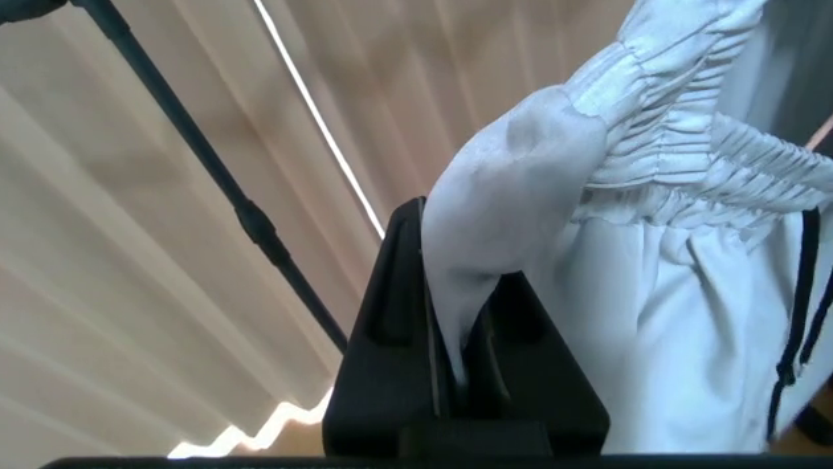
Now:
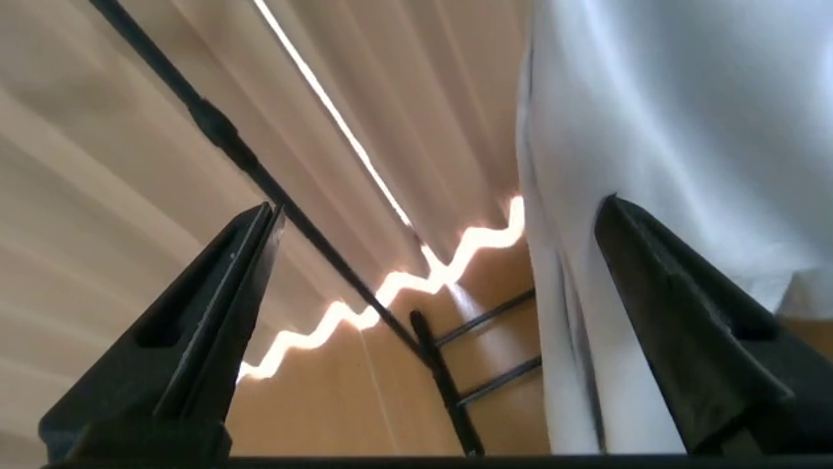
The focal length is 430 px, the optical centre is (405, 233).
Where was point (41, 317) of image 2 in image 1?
[56, 364]
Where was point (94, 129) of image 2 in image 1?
[145, 198]
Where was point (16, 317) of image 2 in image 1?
[33, 361]
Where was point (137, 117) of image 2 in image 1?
[185, 192]
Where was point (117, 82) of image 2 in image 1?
[173, 161]
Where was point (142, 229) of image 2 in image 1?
[168, 292]
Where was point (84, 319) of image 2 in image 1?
[95, 371]
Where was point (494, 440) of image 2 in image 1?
out of view
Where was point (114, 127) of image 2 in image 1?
[163, 199]
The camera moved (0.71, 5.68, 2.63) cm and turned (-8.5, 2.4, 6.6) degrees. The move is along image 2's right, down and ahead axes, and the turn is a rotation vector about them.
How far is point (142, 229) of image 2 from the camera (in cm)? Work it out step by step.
Same point in image 1: (168, 292)
Lens distortion: small
With the camera's turn undone = (168, 292) rotated by (8.5, -2.4, -6.6) degrees = (152, 257)
Shift in y = 257 - 229 = 28 px
Pixels from centre = 257 - 233 = 24 px
Depth = (focal length * move down - pixels from centre * move ahead) / shift = (430 * 5.68 - 24 * 2.63) / 28 = (2442.4 - 63.12) / 28 = 2379.28 / 28 = 85.0 cm
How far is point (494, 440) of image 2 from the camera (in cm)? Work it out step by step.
Same point in image 1: out of view, so can't triangulate
Depth ~ 93.6 cm
